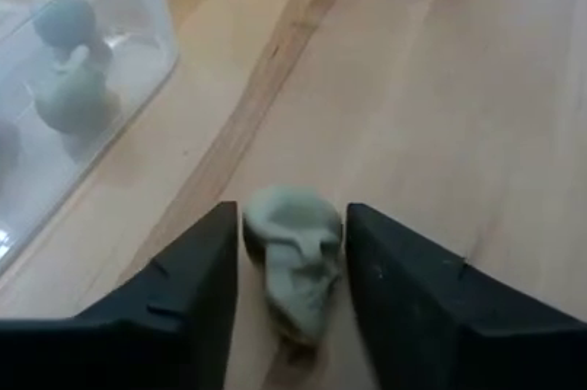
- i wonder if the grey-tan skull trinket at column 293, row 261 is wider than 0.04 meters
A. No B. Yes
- A.
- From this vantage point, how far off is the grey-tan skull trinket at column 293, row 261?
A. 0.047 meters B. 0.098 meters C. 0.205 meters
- B.
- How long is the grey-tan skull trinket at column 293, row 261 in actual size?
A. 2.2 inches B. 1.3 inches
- B.
